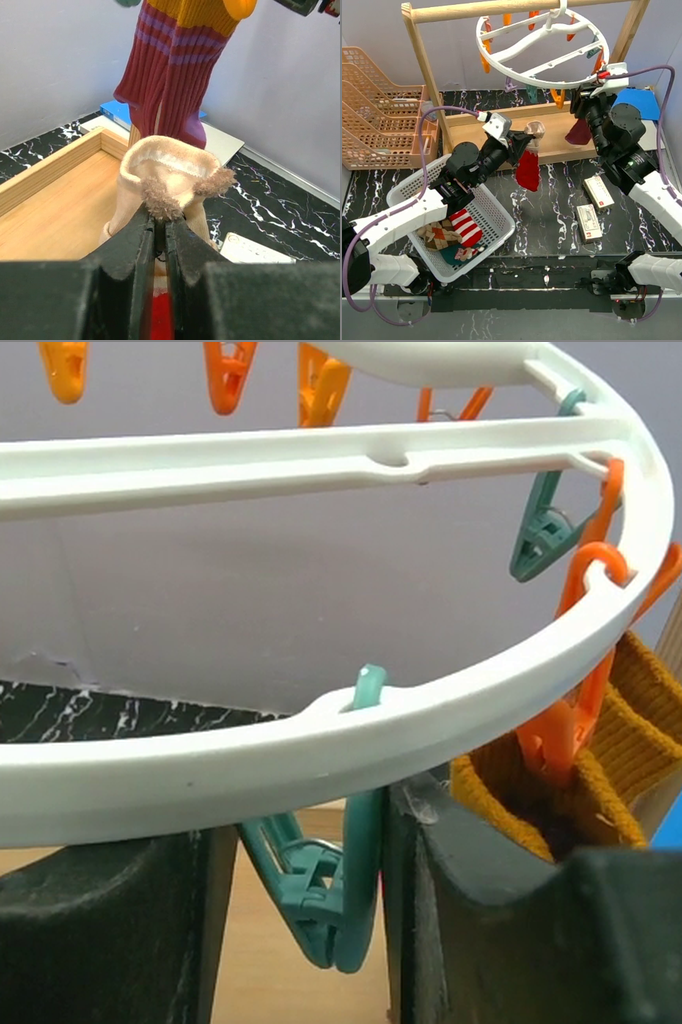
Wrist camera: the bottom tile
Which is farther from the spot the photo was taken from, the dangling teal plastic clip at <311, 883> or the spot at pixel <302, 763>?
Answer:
the dangling teal plastic clip at <311, 883>
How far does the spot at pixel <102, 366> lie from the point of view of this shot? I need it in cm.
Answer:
approx. 52.8 centimetres
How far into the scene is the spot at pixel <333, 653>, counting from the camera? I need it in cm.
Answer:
approx. 67.2 centimetres
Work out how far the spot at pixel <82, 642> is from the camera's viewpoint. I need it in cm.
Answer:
approx. 72.5 centimetres
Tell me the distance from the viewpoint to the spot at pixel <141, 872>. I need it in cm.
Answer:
approx. 7.8 centimetres
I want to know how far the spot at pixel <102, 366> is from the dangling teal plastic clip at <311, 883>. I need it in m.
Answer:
approx. 0.526 metres
